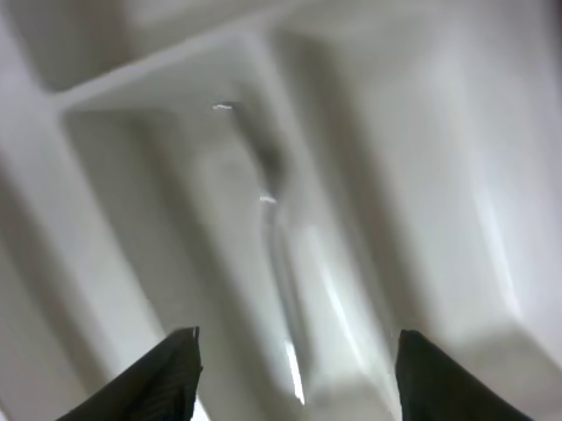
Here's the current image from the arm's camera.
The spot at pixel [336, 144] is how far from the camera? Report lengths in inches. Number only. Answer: 8.4
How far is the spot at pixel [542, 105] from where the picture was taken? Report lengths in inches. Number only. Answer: 6.4
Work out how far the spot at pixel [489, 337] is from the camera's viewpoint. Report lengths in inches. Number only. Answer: 9.2
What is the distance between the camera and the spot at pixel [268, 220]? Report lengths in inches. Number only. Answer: 8.8
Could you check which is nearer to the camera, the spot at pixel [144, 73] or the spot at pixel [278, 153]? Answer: spot at pixel [144, 73]
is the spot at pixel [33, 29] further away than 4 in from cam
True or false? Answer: True
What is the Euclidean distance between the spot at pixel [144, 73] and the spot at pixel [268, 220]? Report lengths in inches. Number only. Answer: 4.0
